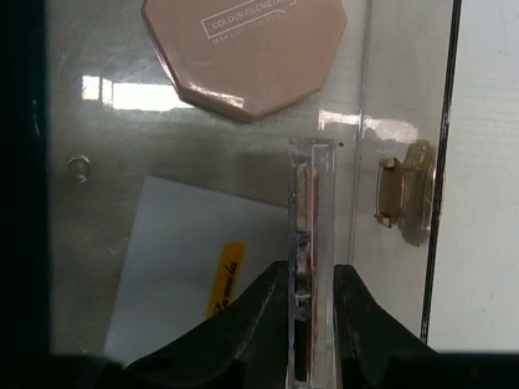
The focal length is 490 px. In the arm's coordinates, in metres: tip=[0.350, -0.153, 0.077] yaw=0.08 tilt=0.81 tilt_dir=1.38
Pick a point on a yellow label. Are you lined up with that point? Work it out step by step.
Yellow label: pixel (225, 286)
Going straight down, the gripper lands at: (313, 274)
Error right in the image ~ -0.022 m
Error up in the image ~ -0.017 m
Image right, in the arm's axes = (cos(yaw), sin(yaw)) = (cos(0.08), sin(0.08)) = (0.997, 0.080)
Image up, in the arm's axes = (-sin(yaw), cos(yaw)) = (-0.080, 0.997)
Move = error right * image right + error up * image up = -0.022 * (0.997, 0.080) + (-0.017) * (-0.080, 0.997) = (-0.021, -0.019) m
Goal = tip + move = (0.350, -0.153) + (-0.021, -0.019) = (0.329, -0.172) m
Length of the move = sqrt((-0.021)**2 + (-0.019)**2) = 0.028 m
Lined up (within 0.02 m)? 0.028 >= 0.02, so no
